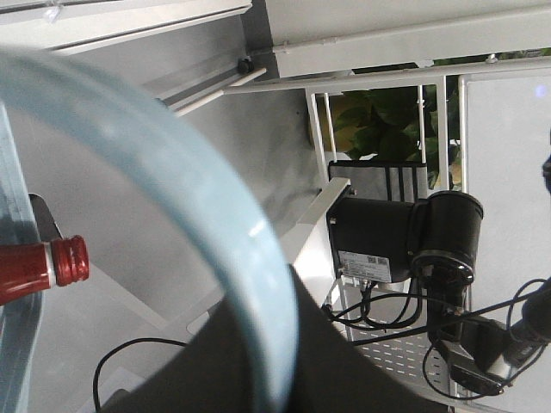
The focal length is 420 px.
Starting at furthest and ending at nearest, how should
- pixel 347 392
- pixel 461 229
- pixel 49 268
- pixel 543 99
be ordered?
1. pixel 543 99
2. pixel 461 229
3. pixel 49 268
4. pixel 347 392

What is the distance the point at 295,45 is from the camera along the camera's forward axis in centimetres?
146.9

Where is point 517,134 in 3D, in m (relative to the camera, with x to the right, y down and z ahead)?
(0.627, -0.130, 1.064)

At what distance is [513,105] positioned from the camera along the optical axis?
1048 mm

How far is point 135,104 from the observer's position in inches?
2.87

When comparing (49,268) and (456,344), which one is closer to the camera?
(49,268)

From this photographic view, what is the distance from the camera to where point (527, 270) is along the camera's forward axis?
1.149 metres

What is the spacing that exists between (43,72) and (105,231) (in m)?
1.235

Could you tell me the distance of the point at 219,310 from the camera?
0.088m

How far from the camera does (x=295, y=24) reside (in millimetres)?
1460

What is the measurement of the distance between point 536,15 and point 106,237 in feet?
4.236

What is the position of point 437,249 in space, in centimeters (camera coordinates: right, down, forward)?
(17.8, 6.6, 44.2)

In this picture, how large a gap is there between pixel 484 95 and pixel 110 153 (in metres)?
1.180

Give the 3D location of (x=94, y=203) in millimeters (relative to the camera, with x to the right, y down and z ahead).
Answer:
(-479, 47, 1192)

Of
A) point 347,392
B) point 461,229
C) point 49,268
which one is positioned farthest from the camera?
point 461,229

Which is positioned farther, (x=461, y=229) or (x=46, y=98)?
(x=461, y=229)

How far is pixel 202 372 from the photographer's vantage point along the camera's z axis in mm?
68

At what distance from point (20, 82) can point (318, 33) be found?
1.454 meters

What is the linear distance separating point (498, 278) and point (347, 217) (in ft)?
3.036

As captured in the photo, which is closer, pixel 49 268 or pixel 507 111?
pixel 49 268

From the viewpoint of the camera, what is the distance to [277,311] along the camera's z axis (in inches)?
2.84

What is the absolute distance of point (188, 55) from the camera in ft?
4.453

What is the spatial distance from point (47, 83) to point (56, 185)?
1.150 m
